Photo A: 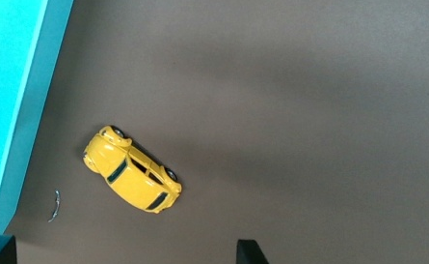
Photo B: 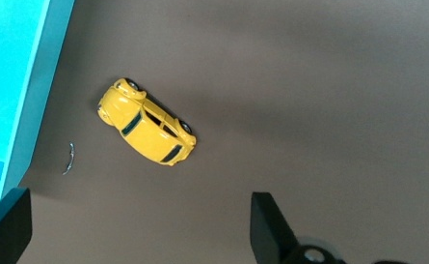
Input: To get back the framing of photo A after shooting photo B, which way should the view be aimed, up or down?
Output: up
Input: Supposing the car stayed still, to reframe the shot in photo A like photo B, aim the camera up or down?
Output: down
